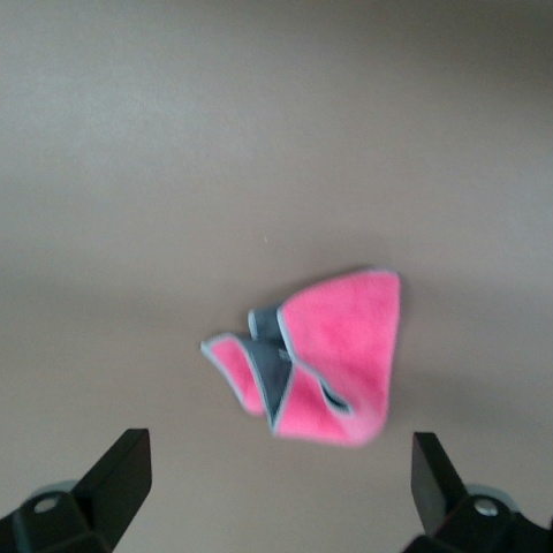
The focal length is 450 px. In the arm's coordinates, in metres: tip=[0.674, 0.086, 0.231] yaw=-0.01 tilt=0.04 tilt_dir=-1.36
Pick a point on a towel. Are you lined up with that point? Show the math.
Towel: at (310, 369)
Where the gripper would land: (297, 313)
Gap right in the image ≈ 0.010 m
Gap up in the image ≈ -0.042 m
Image right, in the arm's axes = (cos(yaw), sin(yaw)) = (cos(-0.01), sin(-0.01)) = (1.000, -0.010)
Image up, in the arm's axes = (-sin(yaw), cos(yaw)) = (0.010, 1.000)
Move = gap right × image right + gap up × image up = 0.010 × (1.000, -0.010) + (-0.042) × (0.010, 1.000) = (0.010, -0.042) m
Goal = tip + move = (0.674, 0.086) + (0.010, -0.042) = (0.684, 0.044) m
Length of the move = √(0.010² + (-0.042)²) = 0.043 m
Lined up (within 0.02 m)? 0.043 ≥ 0.02, so no
